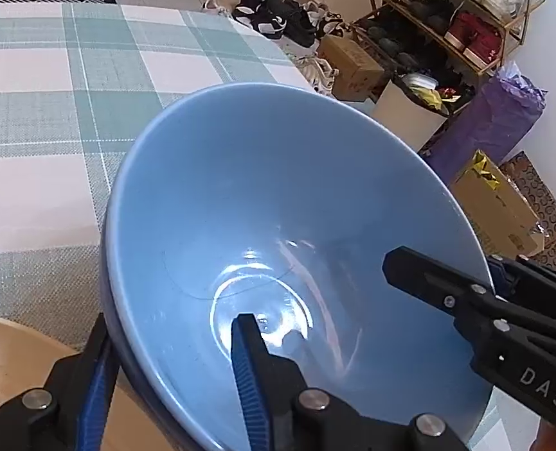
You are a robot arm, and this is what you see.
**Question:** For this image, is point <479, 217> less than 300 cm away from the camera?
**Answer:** Yes.

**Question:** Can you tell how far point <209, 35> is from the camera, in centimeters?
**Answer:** 53.3 cm.

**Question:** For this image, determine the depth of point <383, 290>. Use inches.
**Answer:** 8.7 in.

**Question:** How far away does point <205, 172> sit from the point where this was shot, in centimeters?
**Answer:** 18.3 cm.

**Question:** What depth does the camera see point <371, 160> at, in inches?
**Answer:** 8.8 in.

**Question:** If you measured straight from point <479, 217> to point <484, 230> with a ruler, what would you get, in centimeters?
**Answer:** 5.6 cm.

